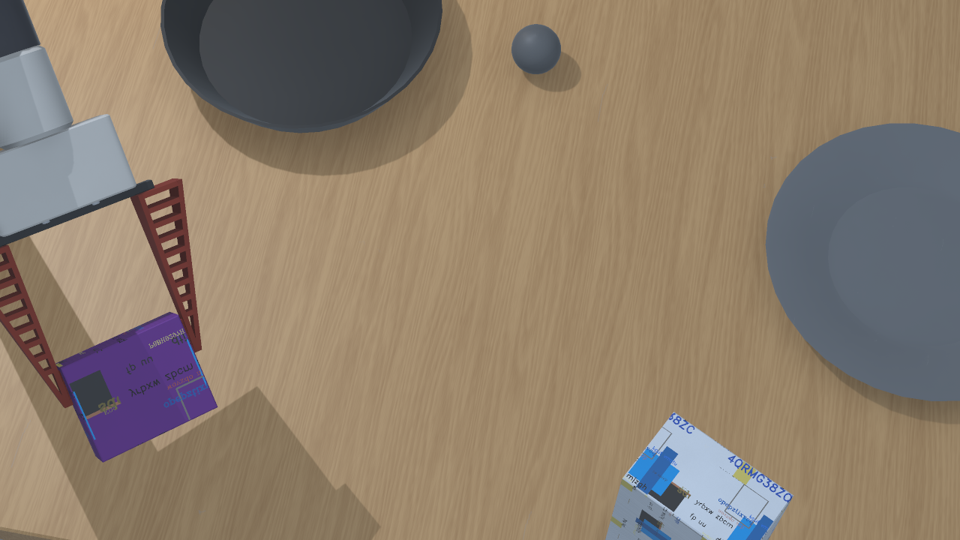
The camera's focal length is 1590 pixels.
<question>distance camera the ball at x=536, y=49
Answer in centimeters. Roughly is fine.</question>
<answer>135 cm</answer>
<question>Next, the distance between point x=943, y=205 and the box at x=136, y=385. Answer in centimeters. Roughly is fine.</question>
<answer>68 cm</answer>
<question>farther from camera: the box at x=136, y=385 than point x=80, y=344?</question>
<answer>nope</answer>
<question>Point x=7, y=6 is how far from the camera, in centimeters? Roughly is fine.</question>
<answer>100 cm</answer>
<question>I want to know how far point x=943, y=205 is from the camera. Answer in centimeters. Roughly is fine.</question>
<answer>133 cm</answer>
